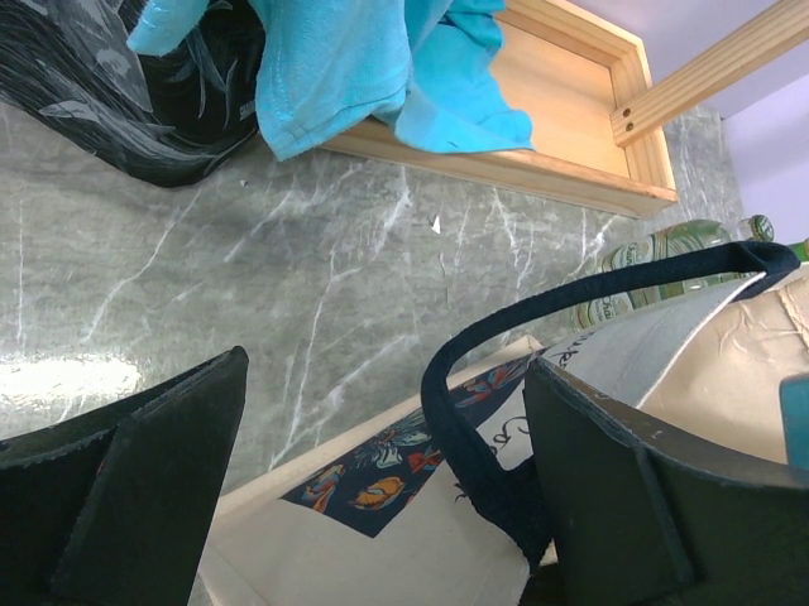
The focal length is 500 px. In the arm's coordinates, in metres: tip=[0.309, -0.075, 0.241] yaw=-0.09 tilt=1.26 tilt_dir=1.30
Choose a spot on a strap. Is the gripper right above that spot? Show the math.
Strap: at (521, 505)
Spot straight below the gripper: (231, 423)
Offset right in the picture ≈ 0.042 m
Offset up in the picture ≈ -0.039 m
Picture right, in the arm's axes = (cos(yaw), sin(yaw)) = (cos(-0.09), sin(-0.09)) = (0.996, -0.090)
Picture up, in the arm's axes = (-sin(yaw), cos(yaw)) = (0.090, 0.996)
Move = offset right × picture right + offset up × picture up = 0.042 × (0.996, -0.090) + (-0.039) × (0.090, 0.996) = (0.038, -0.043) m
New position = tip + move = (0.309, -0.075) + (0.038, -0.043) = (0.347, -0.118) m
Length of the move = √(0.038² + (-0.043)²) = 0.057 m
Lined up (within 0.02 m)? 0.057 ≥ 0.02, so no
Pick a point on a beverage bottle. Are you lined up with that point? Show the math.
Beverage bottle: at (698, 234)
Spot straight below the gripper: (231, 423)
Offset right in the picture ≈ 0.379 m
Offset up in the picture ≈ 0.188 m
Picture right, in the arm's axes = (cos(yaw), sin(yaw)) = (cos(-0.09), sin(-0.09)) = (0.996, -0.090)
Picture up, in the arm's axes = (-sin(yaw), cos(yaw)) = (0.090, 0.996)
Move = offset right × picture right + offset up × picture up = 0.379 × (0.996, -0.090) + 0.188 × (0.090, 0.996) = (0.394, 0.153) m
New position = tip + move = (0.309, -0.075) + (0.394, 0.153) = (0.703, 0.078) m
Length of the move = √(0.394² + 0.153²) = 0.423 m
Lined up (within 0.02 m)? 0.423 ≥ 0.02, so no
